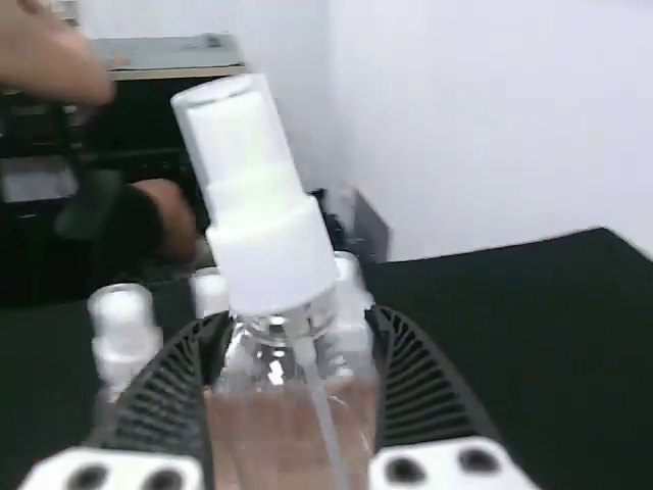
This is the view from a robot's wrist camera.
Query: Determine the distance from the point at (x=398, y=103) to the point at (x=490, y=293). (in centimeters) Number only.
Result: 59.7
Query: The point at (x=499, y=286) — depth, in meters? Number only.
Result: 0.417
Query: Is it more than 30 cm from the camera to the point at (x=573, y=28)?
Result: yep
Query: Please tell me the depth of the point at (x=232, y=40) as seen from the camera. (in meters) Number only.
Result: 1.400
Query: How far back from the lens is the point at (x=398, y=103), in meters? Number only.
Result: 0.915
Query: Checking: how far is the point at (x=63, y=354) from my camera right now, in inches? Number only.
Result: 13.6
